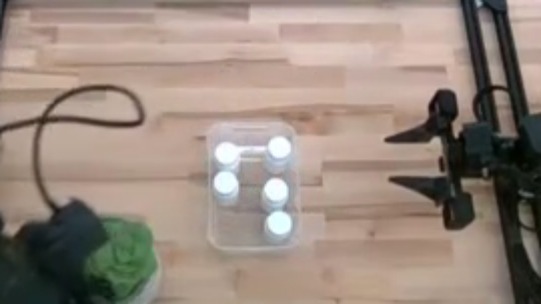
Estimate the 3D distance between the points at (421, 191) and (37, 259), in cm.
53.1
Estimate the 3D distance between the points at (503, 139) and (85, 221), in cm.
57.6
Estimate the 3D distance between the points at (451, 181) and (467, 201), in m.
0.04
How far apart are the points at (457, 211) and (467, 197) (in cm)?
2.4
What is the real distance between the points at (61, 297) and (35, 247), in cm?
5.3
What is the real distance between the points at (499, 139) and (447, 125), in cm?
7.0
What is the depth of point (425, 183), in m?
0.85
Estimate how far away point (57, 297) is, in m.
0.58
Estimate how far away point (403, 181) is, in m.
0.85
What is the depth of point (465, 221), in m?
0.81
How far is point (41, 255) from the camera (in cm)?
56.6
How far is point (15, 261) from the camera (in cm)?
49.0
